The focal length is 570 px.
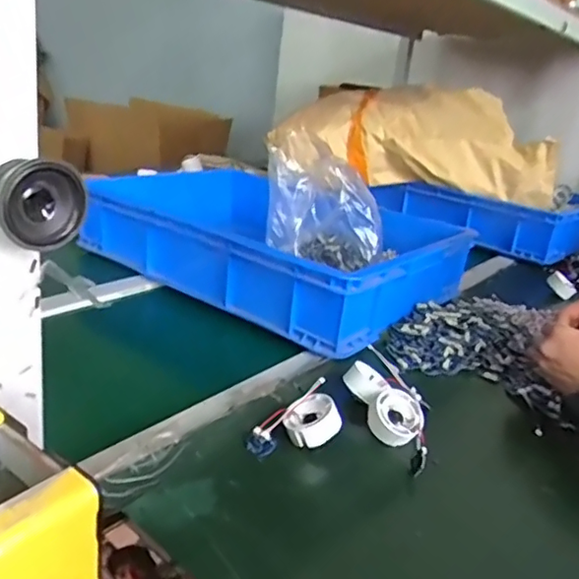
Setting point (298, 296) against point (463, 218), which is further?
point (463, 218)

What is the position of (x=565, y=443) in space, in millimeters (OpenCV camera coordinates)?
(314, 175, 652)

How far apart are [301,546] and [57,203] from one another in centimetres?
32.3

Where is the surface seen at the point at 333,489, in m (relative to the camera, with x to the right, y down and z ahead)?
(0.042, 0.190, 0.545)

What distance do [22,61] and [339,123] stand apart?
107.2cm

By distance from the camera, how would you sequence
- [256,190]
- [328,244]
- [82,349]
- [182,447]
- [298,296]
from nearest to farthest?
[182,447], [298,296], [328,244], [82,349], [256,190]

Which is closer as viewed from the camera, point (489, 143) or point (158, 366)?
point (158, 366)

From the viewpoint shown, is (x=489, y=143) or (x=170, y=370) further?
(x=489, y=143)

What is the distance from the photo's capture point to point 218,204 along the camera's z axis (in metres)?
1.22

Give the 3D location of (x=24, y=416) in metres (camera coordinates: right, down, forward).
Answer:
(-0.185, 0.088, 0.401)

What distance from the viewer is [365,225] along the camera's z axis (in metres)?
0.83

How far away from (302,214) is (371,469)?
419 mm

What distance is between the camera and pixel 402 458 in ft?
1.91

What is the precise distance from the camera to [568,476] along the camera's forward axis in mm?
590

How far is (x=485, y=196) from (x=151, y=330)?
2.680ft

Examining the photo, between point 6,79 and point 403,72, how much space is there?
1.90 metres

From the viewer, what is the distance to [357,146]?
53.58 inches

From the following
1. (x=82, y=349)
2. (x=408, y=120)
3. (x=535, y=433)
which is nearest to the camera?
(x=535, y=433)

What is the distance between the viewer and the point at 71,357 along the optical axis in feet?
3.60

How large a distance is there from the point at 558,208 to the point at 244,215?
2.833 feet

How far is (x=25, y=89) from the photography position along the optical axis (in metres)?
0.33

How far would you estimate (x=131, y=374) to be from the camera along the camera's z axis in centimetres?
105.1

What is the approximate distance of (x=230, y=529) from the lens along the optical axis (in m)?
0.46
